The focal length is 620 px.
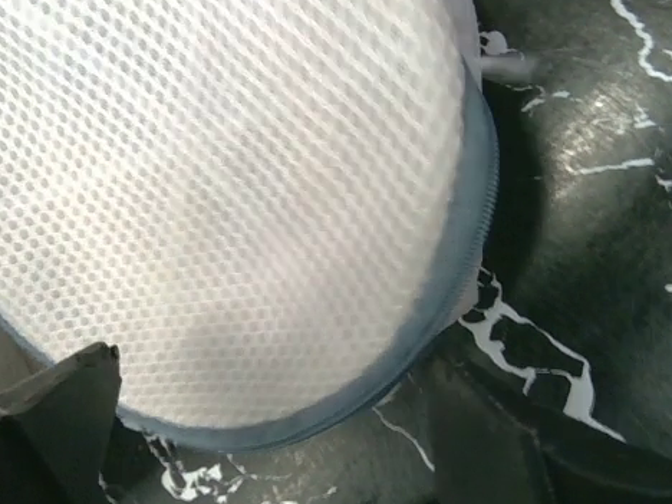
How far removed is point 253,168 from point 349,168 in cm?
2.8

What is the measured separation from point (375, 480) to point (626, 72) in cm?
13.7

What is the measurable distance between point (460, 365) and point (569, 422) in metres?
0.033

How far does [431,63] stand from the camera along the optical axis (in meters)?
0.124

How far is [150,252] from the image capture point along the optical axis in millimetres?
175

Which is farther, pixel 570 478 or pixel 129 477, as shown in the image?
pixel 129 477

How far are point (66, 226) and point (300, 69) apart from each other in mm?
87

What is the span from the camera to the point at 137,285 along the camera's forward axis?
17.9cm

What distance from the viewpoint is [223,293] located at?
16.9 cm

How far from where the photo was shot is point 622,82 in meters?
0.158

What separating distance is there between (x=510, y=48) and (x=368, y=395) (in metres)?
0.098

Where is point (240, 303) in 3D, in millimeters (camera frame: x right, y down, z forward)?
(-26, 14, 167)

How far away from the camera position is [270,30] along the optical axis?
136 mm

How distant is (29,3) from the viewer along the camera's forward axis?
14.9 centimetres

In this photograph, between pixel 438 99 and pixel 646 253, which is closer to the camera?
pixel 438 99

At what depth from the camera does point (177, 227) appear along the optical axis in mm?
169

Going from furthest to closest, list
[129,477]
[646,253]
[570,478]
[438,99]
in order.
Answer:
1. [129,477]
2. [646,253]
3. [438,99]
4. [570,478]

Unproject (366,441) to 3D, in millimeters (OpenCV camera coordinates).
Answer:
(10, 61, 199)

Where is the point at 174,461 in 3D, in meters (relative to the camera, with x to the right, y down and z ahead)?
(-0.063, 0.082, 0.236)

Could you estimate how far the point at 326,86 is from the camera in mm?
136

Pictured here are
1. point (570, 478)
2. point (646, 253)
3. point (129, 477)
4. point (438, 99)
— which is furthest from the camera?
point (129, 477)

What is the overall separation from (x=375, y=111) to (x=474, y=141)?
2.1cm
